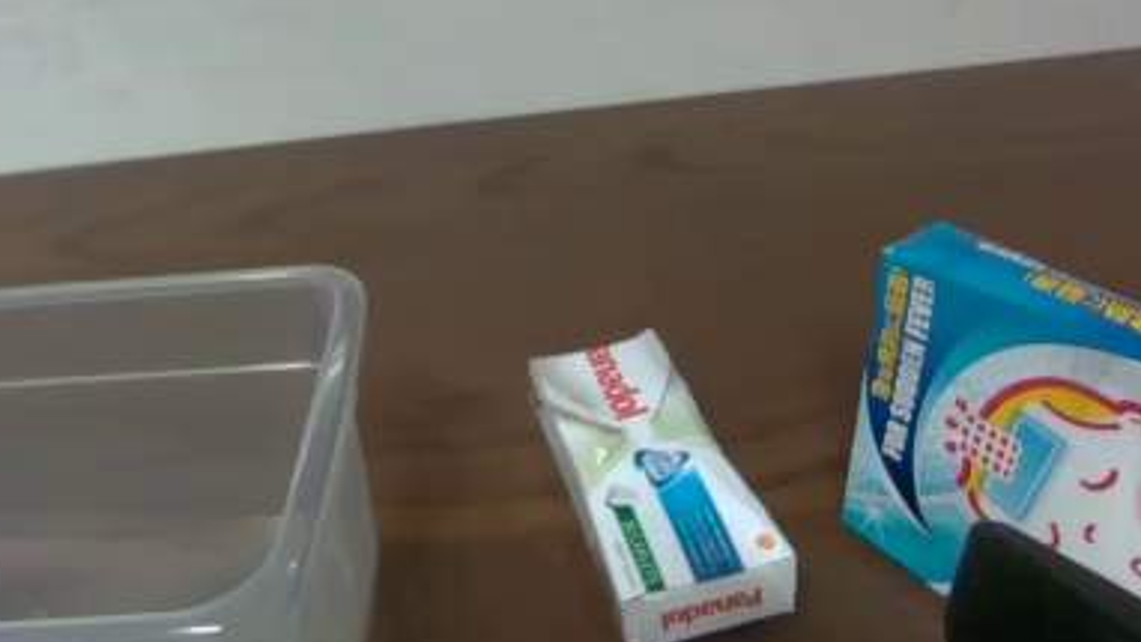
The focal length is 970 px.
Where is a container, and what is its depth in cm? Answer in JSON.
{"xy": [109, 410], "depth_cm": 31.8}
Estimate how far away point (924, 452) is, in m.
0.273
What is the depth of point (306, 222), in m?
0.525
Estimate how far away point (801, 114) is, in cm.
57.6
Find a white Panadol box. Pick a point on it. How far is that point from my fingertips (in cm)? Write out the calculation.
Where the fingertips would meet: pixel (467, 596), depth: about 9.5 cm
White Panadol box: pixel (694, 553), depth: about 27.0 cm
Ahead = object depth - fingertip depth = 27.0 - 9.5 = 17.5 cm
Right of the fingertips: about 6.3 cm
Down from the fingertips: about 5.2 cm
Straight-line distance = sqrt(ahead^2 + right^2 + down^2) = sqrt(17.5^2 + 6.3^2 + 5.2^2) = 19.3 cm
